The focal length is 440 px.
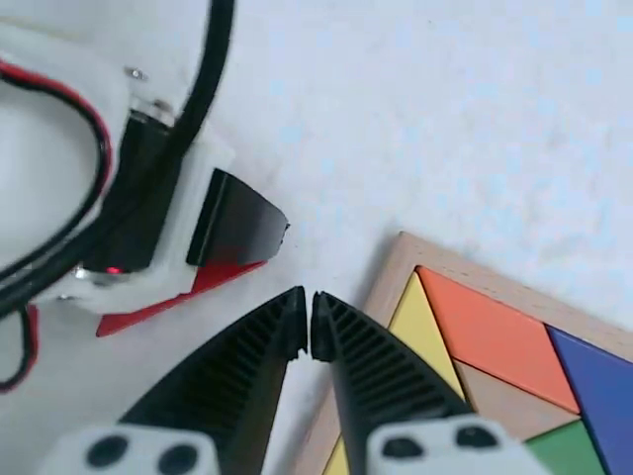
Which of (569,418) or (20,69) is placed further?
(569,418)

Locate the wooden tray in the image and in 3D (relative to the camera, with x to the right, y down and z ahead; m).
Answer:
(495,287), at (0.065, 0.019, 0.171)

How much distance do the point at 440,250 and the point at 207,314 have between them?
95 millimetres

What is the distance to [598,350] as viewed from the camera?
169 millimetres

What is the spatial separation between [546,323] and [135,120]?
15.6cm

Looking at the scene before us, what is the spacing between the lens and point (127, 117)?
0.096 m

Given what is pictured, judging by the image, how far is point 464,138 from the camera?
0.186 meters

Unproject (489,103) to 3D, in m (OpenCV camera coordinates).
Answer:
(0.069, -0.056, 0.187)

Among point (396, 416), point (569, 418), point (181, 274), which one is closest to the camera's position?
point (396, 416)

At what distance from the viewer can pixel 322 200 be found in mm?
182

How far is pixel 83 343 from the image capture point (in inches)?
6.82

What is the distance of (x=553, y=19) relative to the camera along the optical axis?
19.2 cm

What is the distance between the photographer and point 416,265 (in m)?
0.172

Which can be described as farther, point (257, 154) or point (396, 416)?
point (257, 154)

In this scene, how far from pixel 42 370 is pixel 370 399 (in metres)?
0.146

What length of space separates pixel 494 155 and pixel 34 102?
0.526 feet

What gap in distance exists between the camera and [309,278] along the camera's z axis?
17.8 centimetres

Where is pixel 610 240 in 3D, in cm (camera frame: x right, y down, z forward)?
(11.5, 0.1, 18.0)
